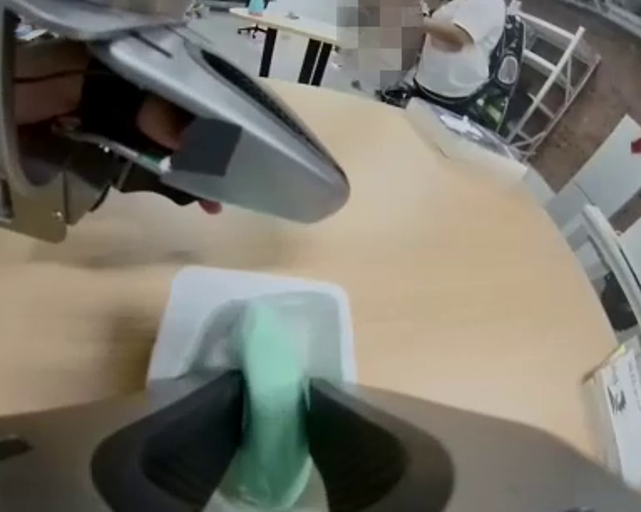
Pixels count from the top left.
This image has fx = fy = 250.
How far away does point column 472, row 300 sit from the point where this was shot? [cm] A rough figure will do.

Around 25 cm.

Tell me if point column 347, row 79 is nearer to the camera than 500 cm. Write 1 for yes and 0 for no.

1

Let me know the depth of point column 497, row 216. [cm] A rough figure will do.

The depth is 38 cm.

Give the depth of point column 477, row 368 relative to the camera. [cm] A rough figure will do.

Point column 477, row 368 sits about 21 cm away.

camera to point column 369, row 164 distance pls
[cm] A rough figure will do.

It's 33 cm away.

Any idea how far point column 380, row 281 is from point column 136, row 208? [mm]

My estimate is 223 mm.

